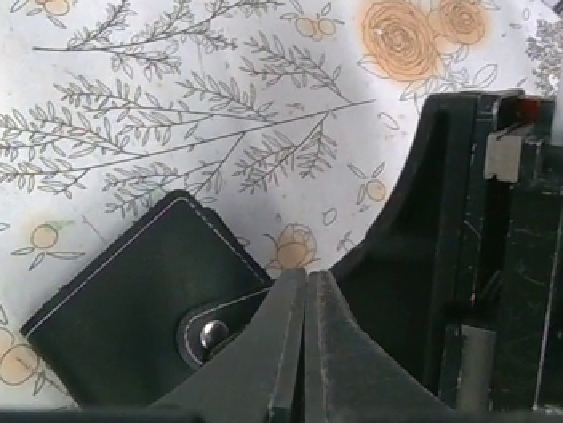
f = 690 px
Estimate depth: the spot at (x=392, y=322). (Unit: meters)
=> Looks like 0.177 meters.
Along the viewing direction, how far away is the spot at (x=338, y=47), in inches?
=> Roughly 11.8 inches.
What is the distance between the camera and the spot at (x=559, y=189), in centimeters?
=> Maybe 13.4 centimeters.
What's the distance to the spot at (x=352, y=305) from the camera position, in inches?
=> Roughly 7.2 inches.
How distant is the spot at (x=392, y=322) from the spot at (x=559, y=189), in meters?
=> It's about 0.060 meters.
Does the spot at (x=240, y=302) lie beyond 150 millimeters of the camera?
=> Yes
